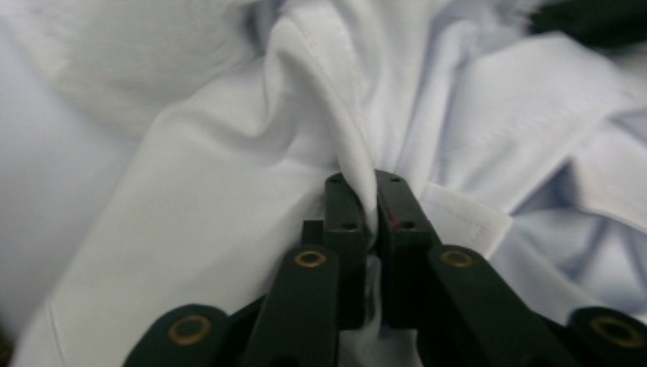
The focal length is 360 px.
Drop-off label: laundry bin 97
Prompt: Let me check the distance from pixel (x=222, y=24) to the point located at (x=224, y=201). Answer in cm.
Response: 7.1

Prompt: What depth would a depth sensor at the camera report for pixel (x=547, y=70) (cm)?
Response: 13.9

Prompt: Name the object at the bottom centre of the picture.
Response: A black robotic gripper

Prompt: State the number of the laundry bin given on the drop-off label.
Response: The drop-off label gives laundry bin 97.

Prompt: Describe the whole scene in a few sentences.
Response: A black gripper with brass-coloured rings at its joints reaches in from the bottom of the view and pinches a fold of white fabric. The fabric is rumpled and fills most of the picture, with a small pale tag just right of the jaws. Part of a dark object shows in the top right corner.

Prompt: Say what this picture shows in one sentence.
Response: A black two-jawed gripper is holding a fold of rumpled white cloth.

